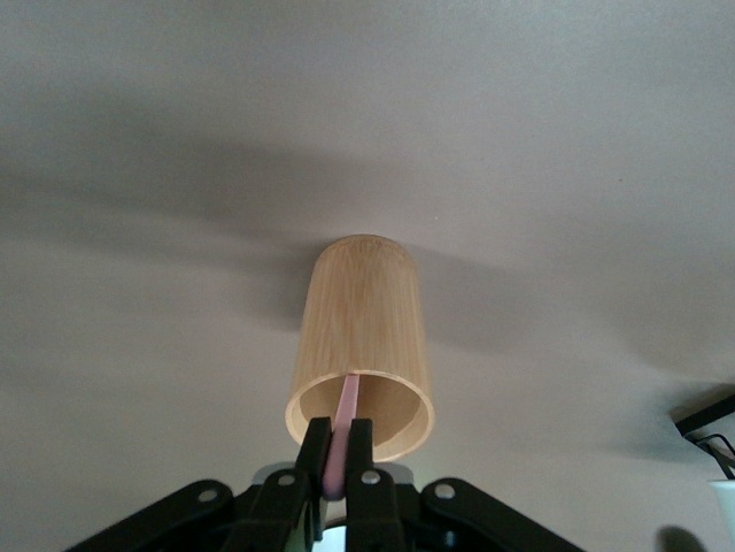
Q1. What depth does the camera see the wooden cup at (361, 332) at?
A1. 23.0 cm.

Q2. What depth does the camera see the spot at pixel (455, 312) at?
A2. 35.2 cm.

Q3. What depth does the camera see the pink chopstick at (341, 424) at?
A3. 15.6 cm.

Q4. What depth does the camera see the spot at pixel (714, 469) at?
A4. 47.6 cm.

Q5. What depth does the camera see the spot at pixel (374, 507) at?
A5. 10.2 cm.

